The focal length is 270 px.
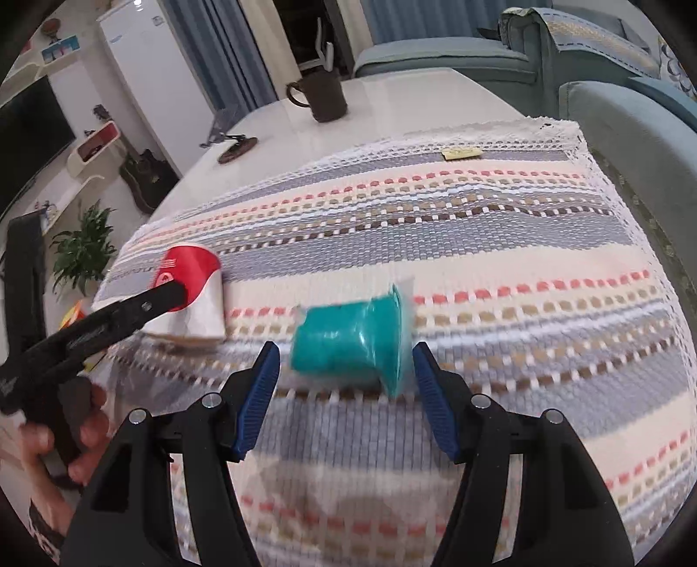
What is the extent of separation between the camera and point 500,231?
16.2 cm

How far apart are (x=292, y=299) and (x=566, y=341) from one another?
17.2 cm

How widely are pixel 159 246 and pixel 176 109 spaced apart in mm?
1756

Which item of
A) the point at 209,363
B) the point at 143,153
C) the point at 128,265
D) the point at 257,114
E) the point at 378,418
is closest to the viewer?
the point at 378,418

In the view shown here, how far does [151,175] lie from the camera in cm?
143.9

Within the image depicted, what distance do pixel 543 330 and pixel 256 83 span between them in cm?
221.3

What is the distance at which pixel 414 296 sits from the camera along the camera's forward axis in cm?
15.3

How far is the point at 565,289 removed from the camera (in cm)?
12.2

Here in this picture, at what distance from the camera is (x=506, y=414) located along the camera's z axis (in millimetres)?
66

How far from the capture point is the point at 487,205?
0.587 feet

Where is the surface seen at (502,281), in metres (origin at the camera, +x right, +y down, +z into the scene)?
(0.091, -0.001, 0.140)

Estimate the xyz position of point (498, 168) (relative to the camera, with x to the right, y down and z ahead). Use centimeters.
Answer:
(13.8, -10.6, 20.3)

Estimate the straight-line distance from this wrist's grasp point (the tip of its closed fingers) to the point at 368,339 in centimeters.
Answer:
1.9

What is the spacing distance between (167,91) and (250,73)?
63.2cm

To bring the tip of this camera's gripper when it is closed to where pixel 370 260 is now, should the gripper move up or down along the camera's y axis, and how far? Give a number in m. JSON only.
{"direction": "up", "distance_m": 0.052}

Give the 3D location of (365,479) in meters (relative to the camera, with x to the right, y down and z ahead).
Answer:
(0.008, 0.091, 0.100)

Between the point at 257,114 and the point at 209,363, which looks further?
the point at 257,114

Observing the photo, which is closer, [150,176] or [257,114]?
[257,114]

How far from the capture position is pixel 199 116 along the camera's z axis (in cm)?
141.3

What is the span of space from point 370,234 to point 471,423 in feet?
0.490

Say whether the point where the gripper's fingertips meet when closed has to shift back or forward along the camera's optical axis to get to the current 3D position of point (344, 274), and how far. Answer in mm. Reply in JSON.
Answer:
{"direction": "forward", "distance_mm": 49}

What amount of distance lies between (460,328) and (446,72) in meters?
0.761

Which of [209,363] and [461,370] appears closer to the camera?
[461,370]

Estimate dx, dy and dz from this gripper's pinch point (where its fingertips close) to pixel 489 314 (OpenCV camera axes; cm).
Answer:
(7.6, -2.0, 0.2)

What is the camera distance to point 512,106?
0.731 metres

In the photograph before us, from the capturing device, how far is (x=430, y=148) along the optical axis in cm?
24.3

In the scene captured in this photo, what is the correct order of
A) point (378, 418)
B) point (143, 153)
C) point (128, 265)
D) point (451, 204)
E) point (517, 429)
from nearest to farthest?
point (517, 429) < point (378, 418) < point (451, 204) < point (128, 265) < point (143, 153)
